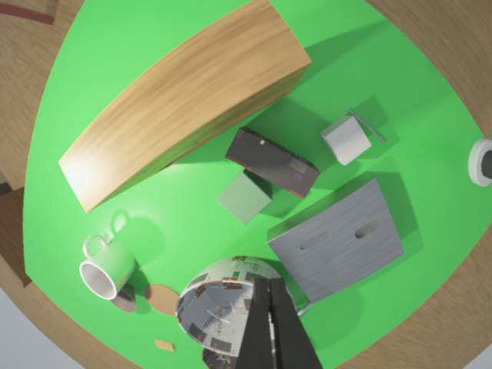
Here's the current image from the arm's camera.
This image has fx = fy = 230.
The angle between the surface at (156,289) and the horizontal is 0°.
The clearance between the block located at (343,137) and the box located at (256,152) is 3.1cm.
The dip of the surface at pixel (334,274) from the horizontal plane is 0°.
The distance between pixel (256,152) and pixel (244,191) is 5.3cm.
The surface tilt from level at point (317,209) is 89°.
